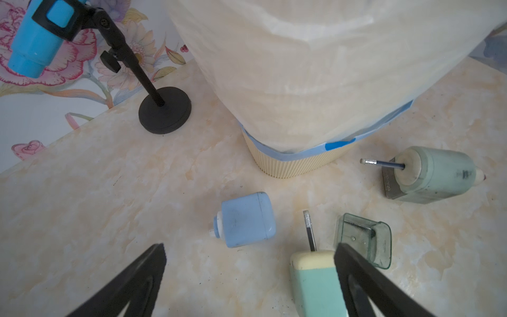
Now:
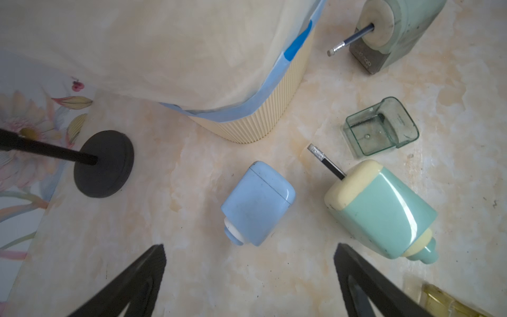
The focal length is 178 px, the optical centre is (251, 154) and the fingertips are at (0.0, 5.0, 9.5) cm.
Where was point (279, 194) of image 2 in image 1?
[264, 225]
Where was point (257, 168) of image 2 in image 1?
[261, 197]
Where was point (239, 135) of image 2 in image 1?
[264, 164]
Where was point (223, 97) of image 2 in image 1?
[272, 142]
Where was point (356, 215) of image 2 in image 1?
[303, 280]
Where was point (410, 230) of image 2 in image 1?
out of view
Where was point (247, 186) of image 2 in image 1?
[247, 203]
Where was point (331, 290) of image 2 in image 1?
out of view
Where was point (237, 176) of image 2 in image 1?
[244, 190]
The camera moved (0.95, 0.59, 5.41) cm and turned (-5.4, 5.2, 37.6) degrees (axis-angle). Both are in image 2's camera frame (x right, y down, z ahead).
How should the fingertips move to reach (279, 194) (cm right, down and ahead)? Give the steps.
Match in image 1: (264, 225)
Lens distortion: small
Without the rotation = (264, 225) rotated by (5.4, -5.2, -37.6) degrees = (283, 190)
Shift in x = 283 - 279 = 4 px, too small to triangulate
Estimated depth ≈ 16.5 cm
Right of the camera ≈ 2.6 cm
Down from the camera ≈ 3.5 cm
From the fingertips = (right, down, depth) - fingertips = (2.6, 3.5, 16.5) - (0.0, 5.0, 9.5) = (2.6, -1.5, 7.0) cm
Would the fingertips close on that exact spot? no
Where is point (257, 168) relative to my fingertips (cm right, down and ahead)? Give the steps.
Match in image 1: (261, 197)
Lens distortion: small
Without the rotation = (261, 197) rotated by (5.4, -5.2, -37.6) degrees = (264, 171)
Shift in x = 264 - 257 = 7 px, too small to triangulate
Estimated depth ≈ 17.6 cm
Right of the camera = (x - centre x) * depth / focal length = (257 - 251) * 17.6 / 178 = 0.6 cm
Down from the camera = (y - centre y) * depth / focal length = (168 - 154) * 17.6 / 178 = 1.4 cm
From the fingertips = (right, down, depth) - fingertips = (0.6, 1.4, 17.6) - (0.0, 5.0, 9.5) = (0.6, -3.6, 8.1) cm
Would the fingertips close on that exact spot? no
